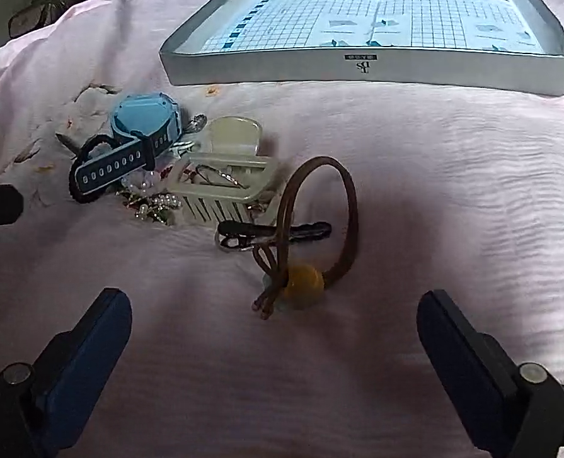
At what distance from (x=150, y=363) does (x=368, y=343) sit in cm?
9.0

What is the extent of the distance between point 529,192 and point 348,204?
10.1 centimetres

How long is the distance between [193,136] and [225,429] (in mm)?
215

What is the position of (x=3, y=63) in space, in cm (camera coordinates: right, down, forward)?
(-54.4, -30.6, 55.8)

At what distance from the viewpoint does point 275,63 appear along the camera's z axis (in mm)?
286

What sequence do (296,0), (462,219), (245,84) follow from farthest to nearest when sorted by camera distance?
(296,0), (245,84), (462,219)

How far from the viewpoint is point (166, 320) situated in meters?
0.17

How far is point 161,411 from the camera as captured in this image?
0.14 meters

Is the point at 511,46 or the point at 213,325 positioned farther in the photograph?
the point at 511,46

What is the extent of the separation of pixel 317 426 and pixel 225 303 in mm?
70

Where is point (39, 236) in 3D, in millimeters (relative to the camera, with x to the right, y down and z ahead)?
(-154, 8, 213)

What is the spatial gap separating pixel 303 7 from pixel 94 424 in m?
0.43

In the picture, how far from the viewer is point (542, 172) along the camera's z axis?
0.606 ft

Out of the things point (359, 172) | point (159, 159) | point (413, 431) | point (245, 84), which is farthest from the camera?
point (245, 84)

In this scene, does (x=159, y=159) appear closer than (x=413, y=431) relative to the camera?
No

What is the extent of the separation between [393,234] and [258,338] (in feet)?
0.26

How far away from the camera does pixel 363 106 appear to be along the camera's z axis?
10.22 inches

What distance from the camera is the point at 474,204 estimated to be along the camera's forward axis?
0.18m

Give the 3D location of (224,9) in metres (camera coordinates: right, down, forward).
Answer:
(-0.069, -0.263, 0.408)

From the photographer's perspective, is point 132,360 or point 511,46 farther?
point 511,46

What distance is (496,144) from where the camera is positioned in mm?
208

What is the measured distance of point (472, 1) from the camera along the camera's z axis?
340mm

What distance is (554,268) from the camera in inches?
5.71
